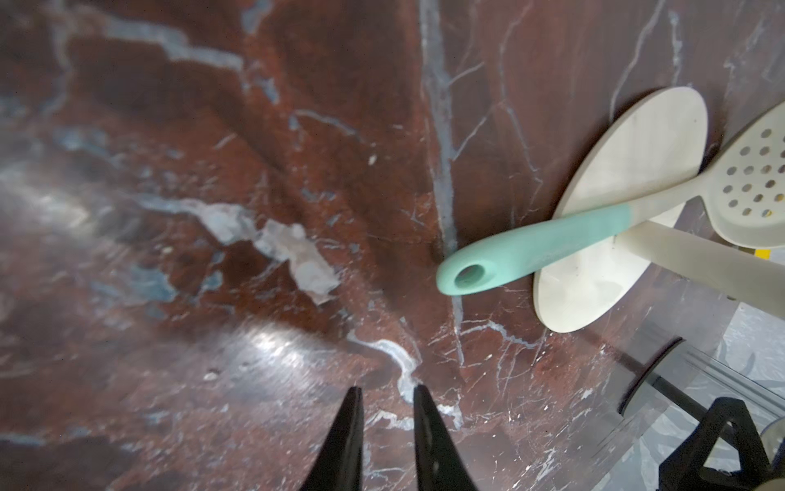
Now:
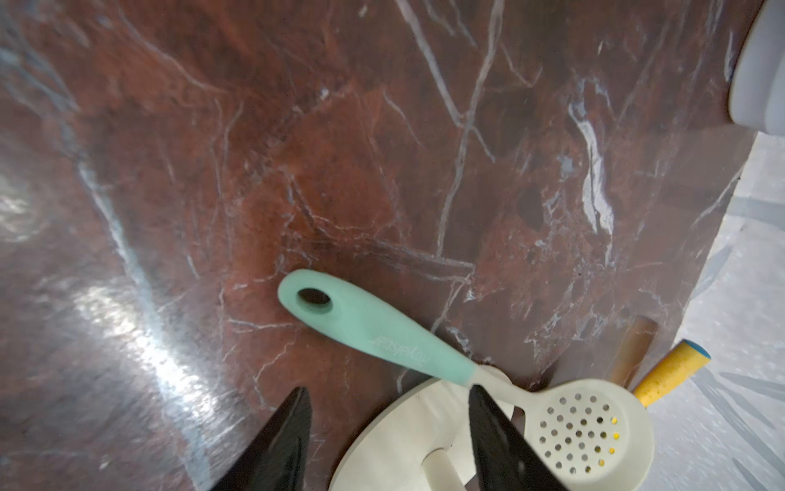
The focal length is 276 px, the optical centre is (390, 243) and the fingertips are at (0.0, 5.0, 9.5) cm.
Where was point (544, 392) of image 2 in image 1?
[719, 158]
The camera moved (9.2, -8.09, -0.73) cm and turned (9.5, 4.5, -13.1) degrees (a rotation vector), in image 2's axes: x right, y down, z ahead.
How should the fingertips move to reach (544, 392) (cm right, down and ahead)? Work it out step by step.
In image 1: (719, 158)
Lens distortion: small
Corrected for the turn = (719, 158) rotated by (-9.5, -4.5, 13.1) degrees = (672, 277)
Disparity in x = 672 − 544 = 128 px
Pixels from centre = 672 − 390 = 282 px
Depth = (focal length × move right − pixels from centre × move ahead) ÷ disparity = (276 × 9.2 − 282 × (-0.73)) ÷ 128 = (2539.2 − (-205.86)) ÷ 128 = 2745.06 ÷ 128 = 21.4 cm
Right of the camera ≈ 11.9 cm
Down from the camera ≈ 10.7 cm
Offset = (right, down, depth) − fingertips = (11.9, 10.7, 21.4) − (0.0, 5.0, 9.5) = (11.9, 5.7, 11.9) cm
Between the fingers? no
